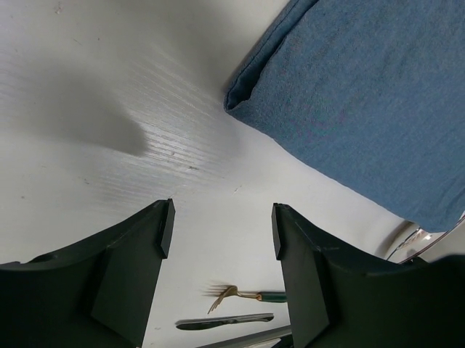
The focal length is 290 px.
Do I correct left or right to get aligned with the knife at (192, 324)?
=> left
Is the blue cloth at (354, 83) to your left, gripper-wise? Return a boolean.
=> false
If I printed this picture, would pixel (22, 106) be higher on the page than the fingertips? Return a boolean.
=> true
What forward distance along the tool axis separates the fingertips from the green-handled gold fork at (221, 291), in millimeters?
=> approx. 23 millimeters
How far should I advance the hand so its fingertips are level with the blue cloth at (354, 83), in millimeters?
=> approx. 75 millimeters
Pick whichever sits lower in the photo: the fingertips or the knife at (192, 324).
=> the knife at (192, 324)
